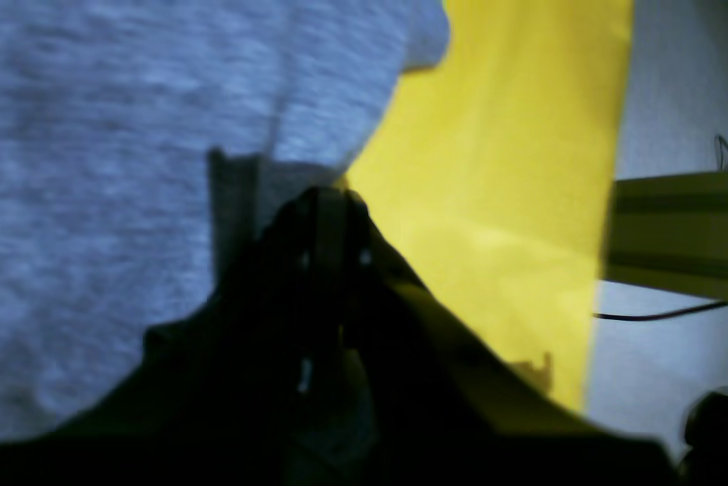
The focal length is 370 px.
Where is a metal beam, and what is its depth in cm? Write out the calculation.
Position in the image: (678, 229)
Endpoints: (674, 175), (674, 291)
Size in pixels = 291 − 175 = 116 px
True size ≈ 6.2 cm
Distance from the camera = focal length × true size / size in pixels = 370 × 6.2 / 116 = 19.8 cm
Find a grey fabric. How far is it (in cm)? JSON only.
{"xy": [86, 134], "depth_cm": 8.2}
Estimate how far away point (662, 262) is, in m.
0.19
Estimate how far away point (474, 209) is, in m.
0.12
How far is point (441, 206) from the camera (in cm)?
11.7
